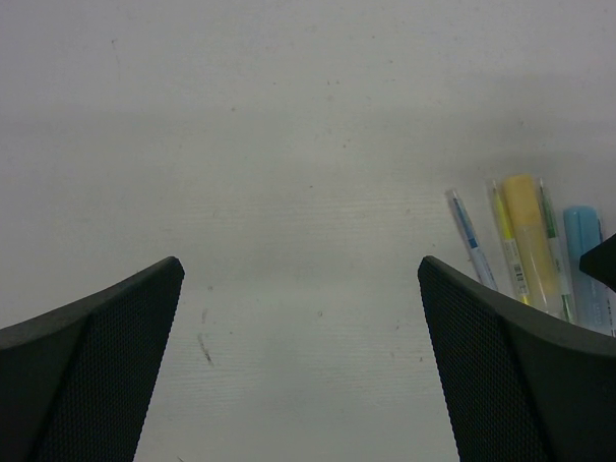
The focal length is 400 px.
1. Should the end effector go left or right so it's aligned with the blue marker at (481, 268)?
My answer: right.
2. Along the approach axis only, how far from the fingertips to the blue marker at (481, 268)?
11.0 centimeters more.
3. Along the tool's pointing axis, how far past the tip is the yellow marker at (519, 192)?
Roughly 15.4 centimeters.
4. Determine if the yellow marker at (519, 192) is positioned left of the end effector.
No.
